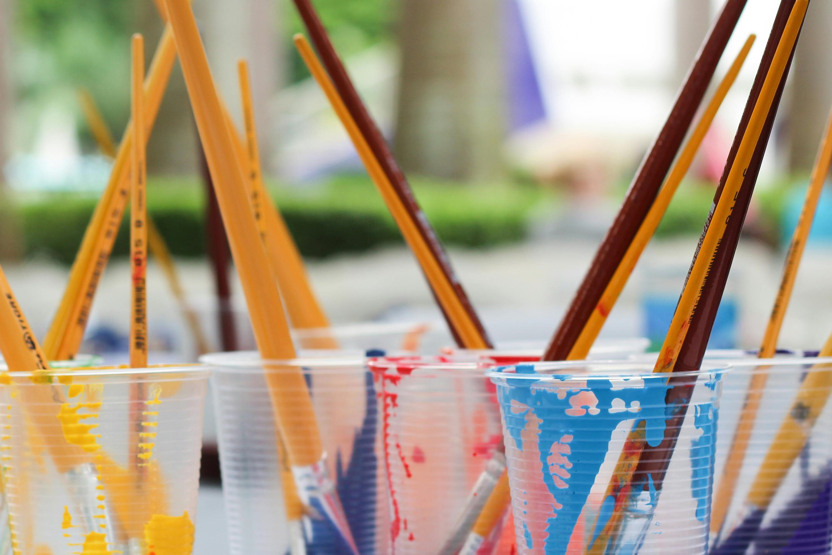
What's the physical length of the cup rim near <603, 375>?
71 millimetres
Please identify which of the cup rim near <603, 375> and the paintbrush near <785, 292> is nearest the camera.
the cup rim
